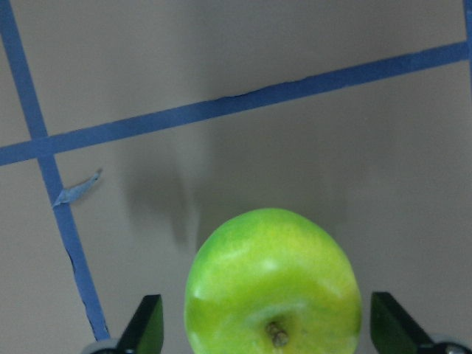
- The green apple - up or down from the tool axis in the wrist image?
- up
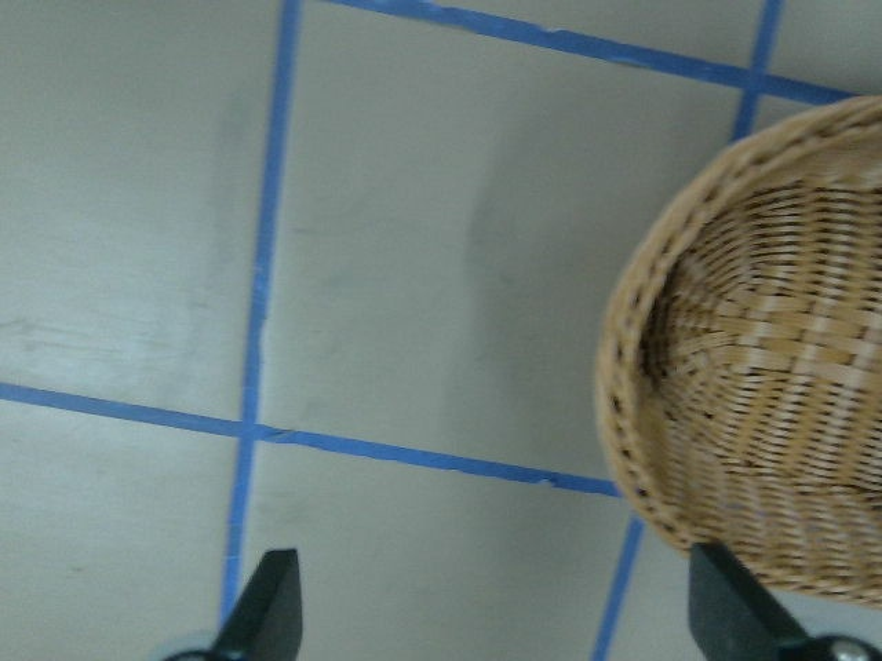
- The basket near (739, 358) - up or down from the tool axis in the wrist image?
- up
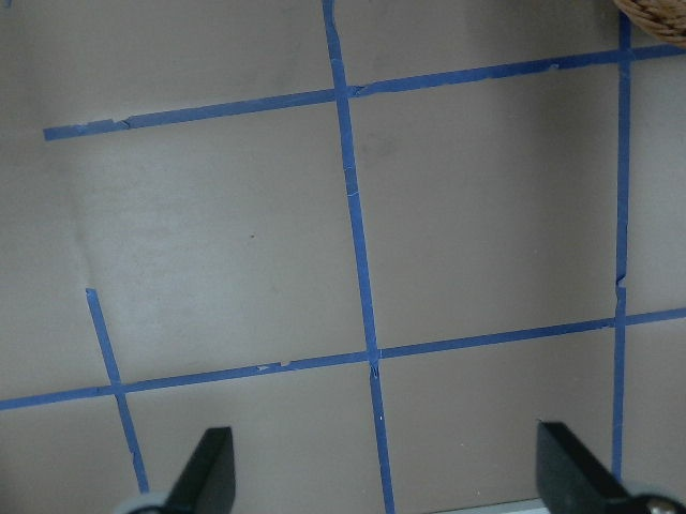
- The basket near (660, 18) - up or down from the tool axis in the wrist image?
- up
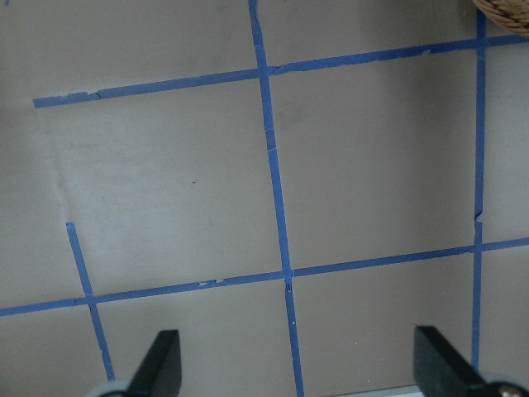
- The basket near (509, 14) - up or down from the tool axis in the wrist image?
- up
